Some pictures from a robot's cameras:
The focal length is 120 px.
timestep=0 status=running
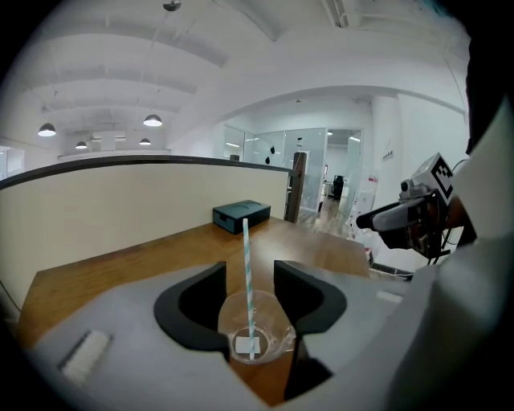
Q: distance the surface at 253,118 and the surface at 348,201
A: 4.18 meters
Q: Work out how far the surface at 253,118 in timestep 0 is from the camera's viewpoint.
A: 3.95 meters
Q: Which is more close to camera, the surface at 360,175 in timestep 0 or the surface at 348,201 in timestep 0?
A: The surface at 360,175 in timestep 0
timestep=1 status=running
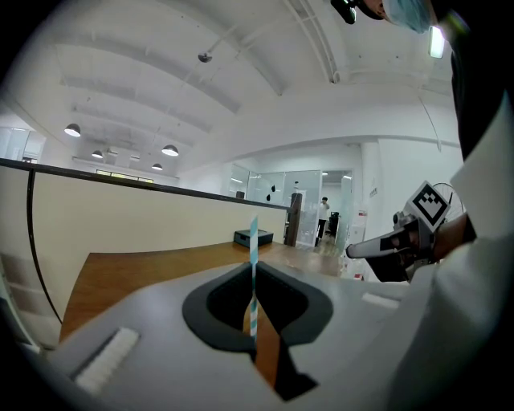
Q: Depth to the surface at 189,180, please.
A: 4.70 meters
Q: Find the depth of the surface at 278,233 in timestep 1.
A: 1.25 meters
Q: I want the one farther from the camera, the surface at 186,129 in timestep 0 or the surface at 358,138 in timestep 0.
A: The surface at 186,129 in timestep 0
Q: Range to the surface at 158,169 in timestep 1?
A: 4.34 meters
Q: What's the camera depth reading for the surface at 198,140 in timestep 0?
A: 3.25 meters
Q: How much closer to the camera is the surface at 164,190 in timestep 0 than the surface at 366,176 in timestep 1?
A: 1.97 meters
